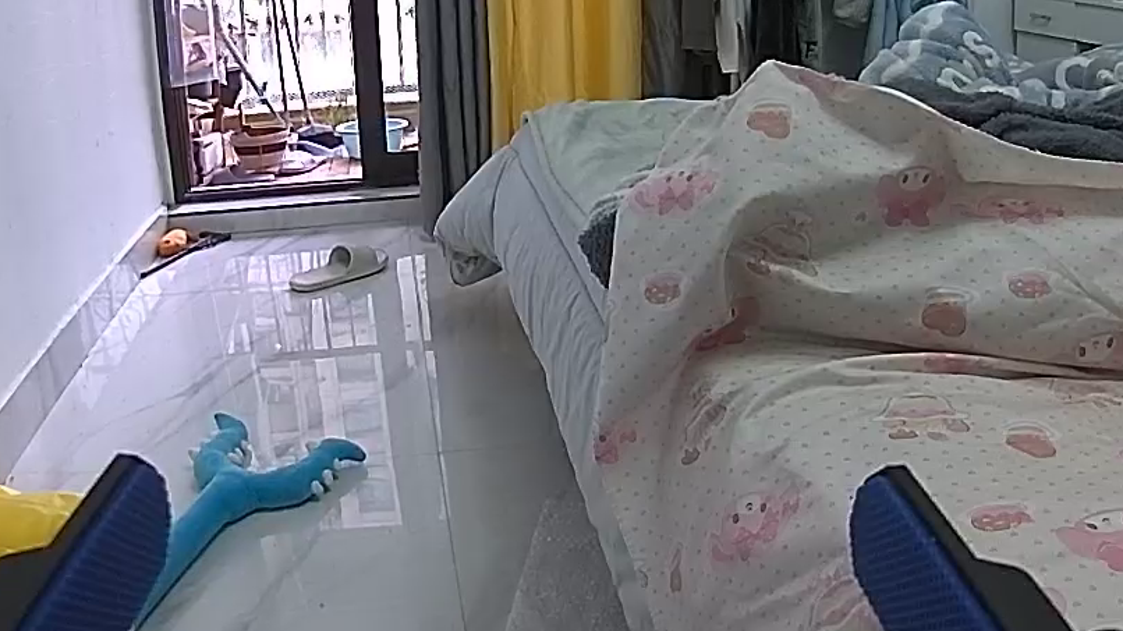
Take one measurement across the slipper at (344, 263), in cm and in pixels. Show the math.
True size ≈ 22.5 cm
Edges: (290, 279), (381, 253)
Apparent size = sqrt((381 - 290)^2 + (279 - 253)^2) = 95 px
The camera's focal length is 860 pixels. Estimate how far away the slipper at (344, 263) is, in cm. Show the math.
Distance from the camera = focal length * true size / apparent size = 860 * 22.5 / 95 = 203.7 cm
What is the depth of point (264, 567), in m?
0.99
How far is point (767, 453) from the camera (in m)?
0.47
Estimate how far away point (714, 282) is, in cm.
55.5
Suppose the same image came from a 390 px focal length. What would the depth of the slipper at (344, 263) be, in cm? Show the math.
Distance from the camera = focal length * true size / apparent size = 390 * 22.5 / 95 = 92.4 cm
